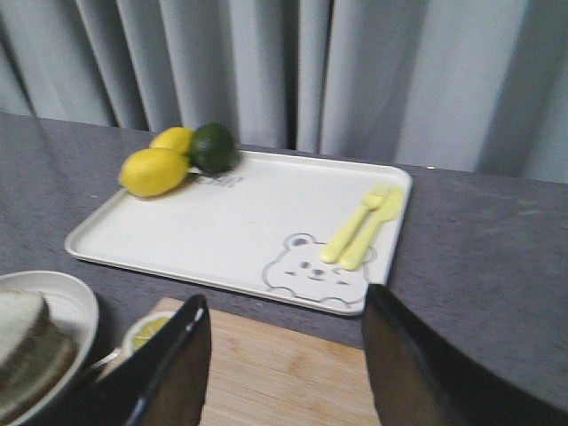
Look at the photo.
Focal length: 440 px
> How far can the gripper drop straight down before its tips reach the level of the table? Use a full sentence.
The tool tip's height over the table is 23.9 centimeters.
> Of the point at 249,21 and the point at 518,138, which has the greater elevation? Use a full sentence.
Of the point at 249,21 and the point at 518,138, the point at 249,21 is higher.
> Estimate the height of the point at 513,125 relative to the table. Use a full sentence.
Relative to the table, the height of the point at 513,125 is 6.2 centimeters.
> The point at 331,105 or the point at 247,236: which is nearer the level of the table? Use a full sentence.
The one that's lower is the point at 247,236.
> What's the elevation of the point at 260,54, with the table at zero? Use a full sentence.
Measured up from the table, the point at 260,54 is at 14.8 centimeters.
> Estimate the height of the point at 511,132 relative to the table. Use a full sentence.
Relative to the table, the height of the point at 511,132 is 5.3 centimeters.
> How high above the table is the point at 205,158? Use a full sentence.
Measured up from the table, the point at 205,158 is at 3.8 centimeters.
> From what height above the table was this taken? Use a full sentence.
The lens's height over the table is 33.3 centimeters.
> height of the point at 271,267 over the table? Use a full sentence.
Measured up from the table, the point at 271,267 is at 0.0 centimeters.
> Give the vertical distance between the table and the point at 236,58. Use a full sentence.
Relative to the table, the height of the point at 236,58 is 13.4 centimeters.
